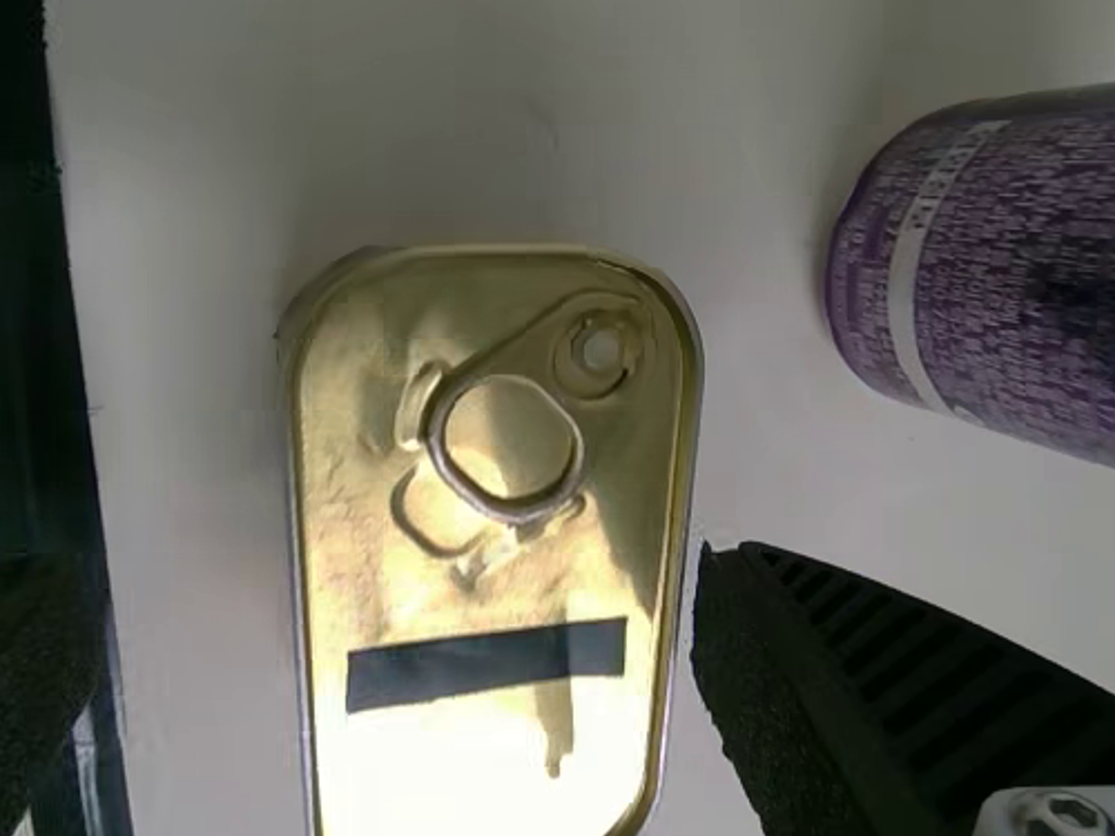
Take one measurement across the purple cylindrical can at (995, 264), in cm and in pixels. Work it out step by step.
Physical size ≈ 5.4 cm
Endpoints: (995, 101), (995, 431)
Apparent size = 431 − 101 = 330 px
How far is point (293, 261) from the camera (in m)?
0.15
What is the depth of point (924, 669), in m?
0.09
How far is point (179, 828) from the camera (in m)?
0.18
